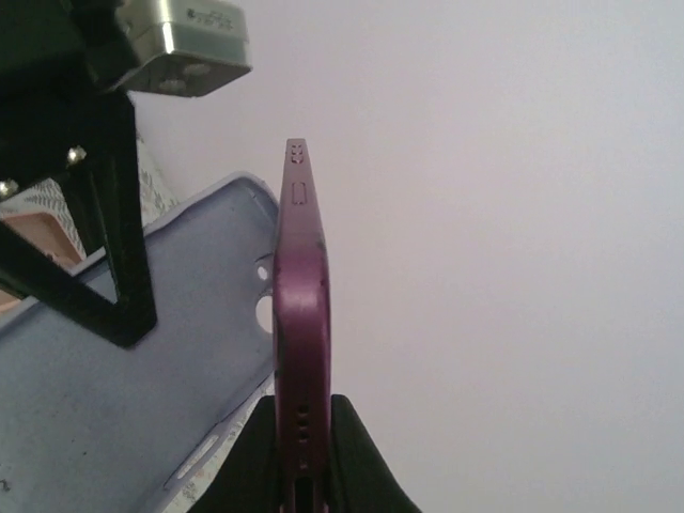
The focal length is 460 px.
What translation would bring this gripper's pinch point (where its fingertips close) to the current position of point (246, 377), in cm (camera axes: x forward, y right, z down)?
(8.5, -3.2, 1.4)

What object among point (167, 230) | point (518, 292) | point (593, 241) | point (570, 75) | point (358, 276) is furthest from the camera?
point (358, 276)

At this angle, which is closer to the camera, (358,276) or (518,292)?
(518,292)

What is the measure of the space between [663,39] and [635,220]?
0.156 metres

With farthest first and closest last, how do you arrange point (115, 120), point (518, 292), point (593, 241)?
point (518, 292) → point (593, 241) → point (115, 120)

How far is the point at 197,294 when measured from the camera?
16.8 centimetres

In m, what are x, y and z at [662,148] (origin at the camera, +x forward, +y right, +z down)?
(0.432, 0.282, -0.096)

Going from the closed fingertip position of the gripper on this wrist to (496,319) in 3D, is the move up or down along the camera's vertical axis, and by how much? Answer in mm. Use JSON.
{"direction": "down", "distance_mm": 33}

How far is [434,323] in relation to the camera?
539 millimetres

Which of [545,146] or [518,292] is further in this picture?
[518,292]

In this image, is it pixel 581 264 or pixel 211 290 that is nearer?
pixel 211 290

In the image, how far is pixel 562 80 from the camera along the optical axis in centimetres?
44.2

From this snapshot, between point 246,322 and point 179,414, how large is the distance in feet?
0.143

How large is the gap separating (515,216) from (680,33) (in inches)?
7.64

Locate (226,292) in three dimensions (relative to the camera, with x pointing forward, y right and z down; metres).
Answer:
(0.177, -0.046, 0.014)

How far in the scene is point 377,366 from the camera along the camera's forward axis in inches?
22.59

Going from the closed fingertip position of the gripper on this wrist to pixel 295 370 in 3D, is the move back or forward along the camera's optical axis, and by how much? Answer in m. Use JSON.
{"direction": "back", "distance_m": 0.027}

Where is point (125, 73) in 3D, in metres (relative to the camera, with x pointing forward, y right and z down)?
(0.121, -0.060, -0.050)

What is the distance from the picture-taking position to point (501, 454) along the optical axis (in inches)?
21.78

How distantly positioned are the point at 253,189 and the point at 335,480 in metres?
0.143

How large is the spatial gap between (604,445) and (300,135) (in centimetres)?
47.6

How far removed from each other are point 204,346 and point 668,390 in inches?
19.66

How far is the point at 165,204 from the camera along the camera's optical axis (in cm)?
57.6

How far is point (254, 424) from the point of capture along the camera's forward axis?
3.00 inches

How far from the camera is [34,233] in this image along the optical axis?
0.391 meters

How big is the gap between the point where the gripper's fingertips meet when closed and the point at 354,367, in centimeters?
50.1

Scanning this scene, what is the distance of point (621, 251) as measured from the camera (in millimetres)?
464
